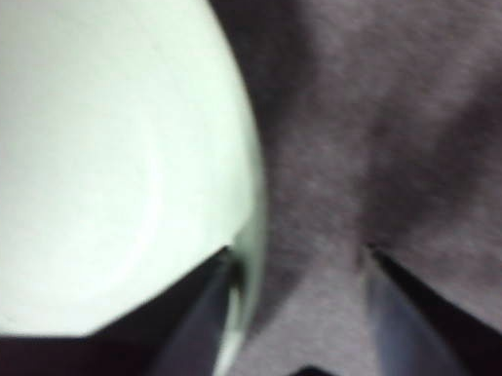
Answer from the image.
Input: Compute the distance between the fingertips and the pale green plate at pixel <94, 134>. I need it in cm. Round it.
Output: roughly 8 centimetres
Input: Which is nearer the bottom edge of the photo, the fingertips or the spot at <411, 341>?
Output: the spot at <411, 341>
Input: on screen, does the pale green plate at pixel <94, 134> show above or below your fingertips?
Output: above
